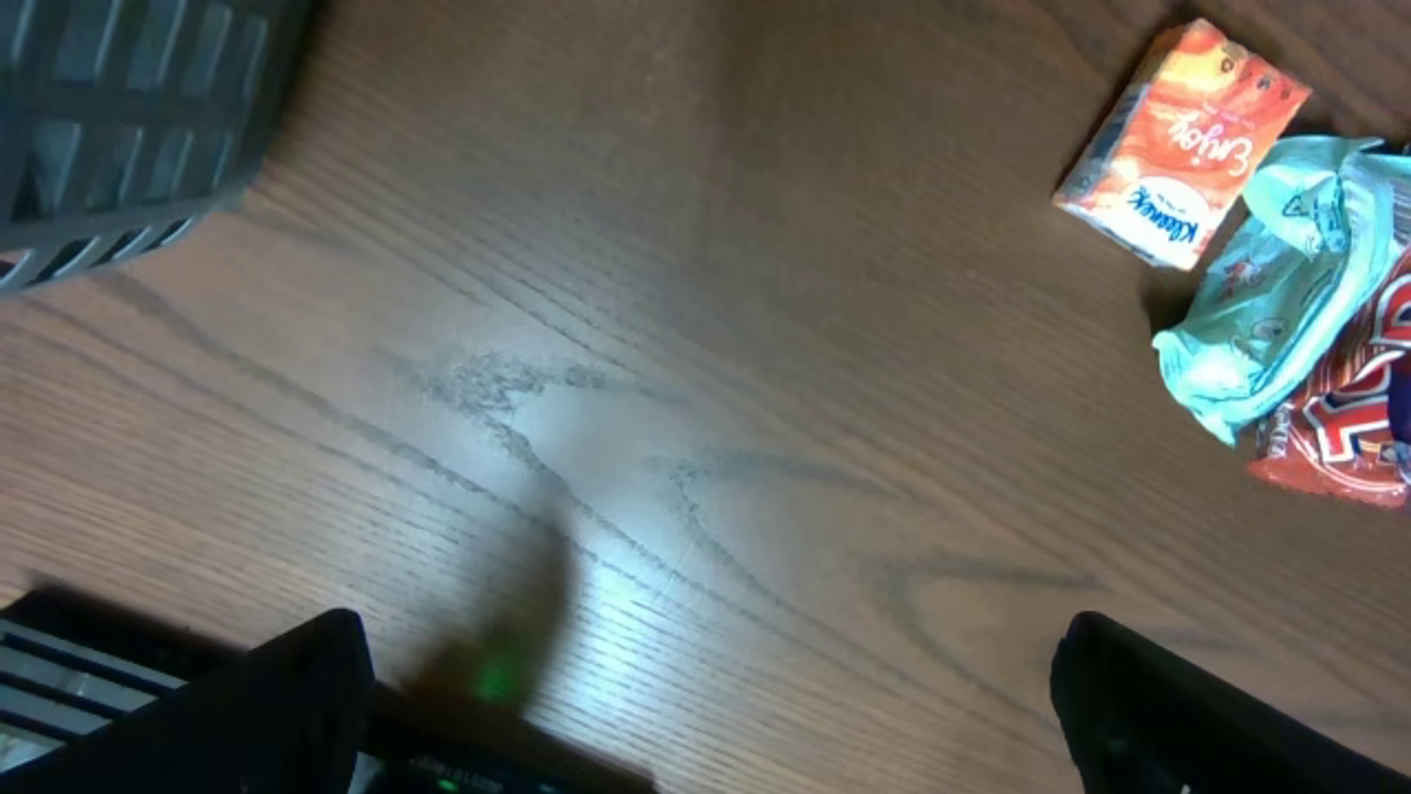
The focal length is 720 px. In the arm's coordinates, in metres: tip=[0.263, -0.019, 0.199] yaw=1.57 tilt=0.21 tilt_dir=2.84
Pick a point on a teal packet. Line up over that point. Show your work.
Teal packet: at (1301, 267)
Where the gripper would land: (676, 347)
Error right in the image: about 0.235 m
Error up in the image: about 0.038 m
Image right, in the arm's axes = (cos(yaw), sin(yaw)) = (cos(1.57), sin(1.57)) = (0.001, 1.000)
Image up, in the arm's axes = (-sin(yaw), cos(yaw)) = (-1.000, 0.001)
Move = error right * image right + error up * image up = 0.235 * (0.001, 1.000) + 0.038 * (-1.000, 0.001) = (-0.038, 0.235) m
Goal = tip + move = (0.263, -0.019) + (-0.038, 0.235) = (0.225, 0.216) m
Length of the move = sqrt((-0.038)^2 + 0.235^2) = 0.238 m
Lined up before moving (within 0.02 m)? 0.238 >= 0.02, so no
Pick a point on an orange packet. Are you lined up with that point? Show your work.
Orange packet: at (1207, 106)
Where the gripper would land: (676, 347)
Error right in the image: about 0.188 m
Error up in the image: about 0.094 m
Image right, in the arm's axes = (cos(yaw), sin(yaw)) = (cos(1.57), sin(1.57)) = (0.001, 1.000)
Image up, in the arm's axes = (-sin(yaw), cos(yaw)) = (-1.000, 0.001)
Move = error right * image right + error up * image up = 0.188 * (0.001, 1.000) + 0.094 * (-1.000, 0.001) = (-0.094, 0.188) m
Goal = tip + move = (0.263, -0.019) + (-0.094, 0.188) = (0.169, 0.169) m
Length of the move = sqrt((-0.094)^2 + 0.188^2) = 0.210 m
Lined up (within 0.02 m)? 0.210 >= 0.02, so no
